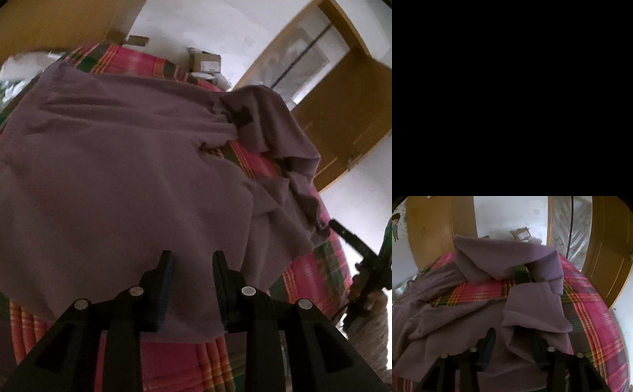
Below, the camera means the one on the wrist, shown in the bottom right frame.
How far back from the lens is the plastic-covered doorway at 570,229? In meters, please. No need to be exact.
1.19 m
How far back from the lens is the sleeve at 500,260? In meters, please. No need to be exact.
0.19 m
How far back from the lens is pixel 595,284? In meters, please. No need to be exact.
1.12 m
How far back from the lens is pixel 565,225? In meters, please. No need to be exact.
1.17 m
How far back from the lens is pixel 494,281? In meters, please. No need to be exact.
0.25 m
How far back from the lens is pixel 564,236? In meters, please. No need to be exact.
1.31 m
